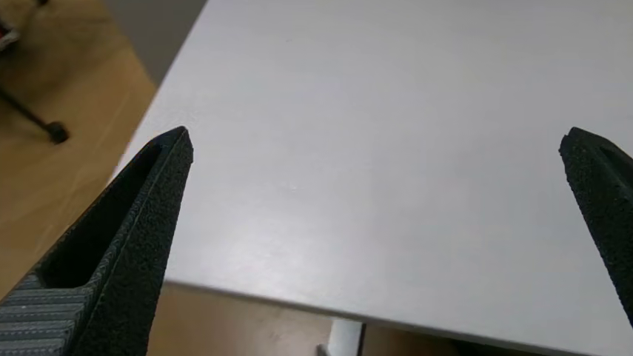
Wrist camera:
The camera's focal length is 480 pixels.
Find the distance between the point at x=443, y=86 and the camera. Roughly is fine. Tell me briefly.
Answer: 406 millimeters, roughly.
Checking: how far is the point at x=590, y=303 from the point at x=366, y=55? Roughly is fine. Tell me briefly.
Answer: Best guess: 271 millimeters.
Estimate the camera's range to the point at x=135, y=68. Roughly is fine. Answer in a sentence.
Answer: The camera is 1753 millimeters from the point at x=135, y=68.
Need to know the nearer one: the point at x=55, y=106 or the point at x=366, y=55. Answer in a sentence.
Answer: It looks like the point at x=366, y=55 is nearer.
how far is the point at x=55, y=106 from the point at x=443, y=86 in real life
Roughly is fine. Answer in a sentence.
Answer: I get 1667 millimeters.
What's the distance to the point at x=272, y=0 from the camera position? Roughly is fine. Answer in a sentence.
Answer: The camera is 499 millimeters from the point at x=272, y=0.
In this image, is the point at x=225, y=323 over 780 millimeters away from the camera?
Answer: Yes
